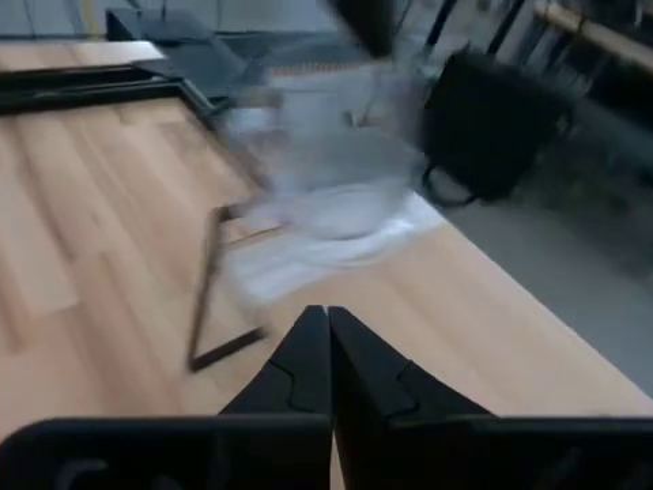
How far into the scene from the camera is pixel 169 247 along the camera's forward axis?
45.8cm

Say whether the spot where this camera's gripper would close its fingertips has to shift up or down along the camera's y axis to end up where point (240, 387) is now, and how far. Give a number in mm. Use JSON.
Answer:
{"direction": "down", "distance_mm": 103}

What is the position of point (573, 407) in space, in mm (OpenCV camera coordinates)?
(152, 100, 283)

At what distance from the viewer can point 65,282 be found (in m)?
0.387

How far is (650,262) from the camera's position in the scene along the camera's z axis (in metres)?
2.440

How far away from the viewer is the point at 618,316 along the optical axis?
2.011 m

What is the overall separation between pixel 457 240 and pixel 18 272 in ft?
1.276

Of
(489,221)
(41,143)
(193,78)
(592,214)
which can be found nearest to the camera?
(41,143)

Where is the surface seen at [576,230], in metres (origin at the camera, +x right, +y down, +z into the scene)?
(1.304, -0.074, 2.424)

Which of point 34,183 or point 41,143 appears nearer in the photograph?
point 34,183

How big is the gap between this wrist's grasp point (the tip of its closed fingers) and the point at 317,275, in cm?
18.2

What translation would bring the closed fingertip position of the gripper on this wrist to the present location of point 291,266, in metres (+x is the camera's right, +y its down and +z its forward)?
(-0.025, -0.005, 0.180)

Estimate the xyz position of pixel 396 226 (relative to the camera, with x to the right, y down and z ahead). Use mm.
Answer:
(56, -15, 364)

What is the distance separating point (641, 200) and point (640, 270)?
654mm

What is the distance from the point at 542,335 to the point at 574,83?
2.603 meters

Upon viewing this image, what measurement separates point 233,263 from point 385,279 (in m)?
0.107

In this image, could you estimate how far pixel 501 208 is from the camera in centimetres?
233.6

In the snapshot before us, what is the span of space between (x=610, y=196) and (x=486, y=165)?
130.8 centimetres

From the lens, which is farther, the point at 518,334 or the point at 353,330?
the point at 518,334

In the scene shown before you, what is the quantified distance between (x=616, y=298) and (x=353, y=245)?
2217 millimetres

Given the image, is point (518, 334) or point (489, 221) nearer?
point (518, 334)

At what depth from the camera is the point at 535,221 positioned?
7.731 ft

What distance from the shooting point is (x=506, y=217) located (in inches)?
90.61

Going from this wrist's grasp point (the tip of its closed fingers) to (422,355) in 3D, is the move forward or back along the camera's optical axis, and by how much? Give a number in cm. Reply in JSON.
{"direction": "forward", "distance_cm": 16.5}

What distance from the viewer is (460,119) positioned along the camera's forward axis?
208.8cm

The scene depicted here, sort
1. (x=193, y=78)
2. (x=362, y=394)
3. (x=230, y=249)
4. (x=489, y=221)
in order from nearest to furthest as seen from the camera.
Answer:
(x=362, y=394) → (x=230, y=249) → (x=193, y=78) → (x=489, y=221)

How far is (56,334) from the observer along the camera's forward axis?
0.350 meters
